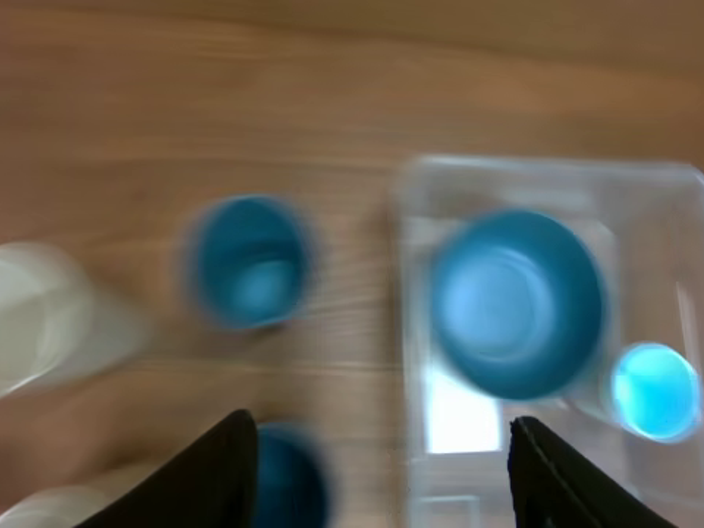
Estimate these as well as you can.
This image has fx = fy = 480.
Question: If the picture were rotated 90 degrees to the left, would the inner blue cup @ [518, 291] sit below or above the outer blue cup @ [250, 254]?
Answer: Above.

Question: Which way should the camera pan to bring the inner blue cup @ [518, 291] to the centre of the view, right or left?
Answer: Right.

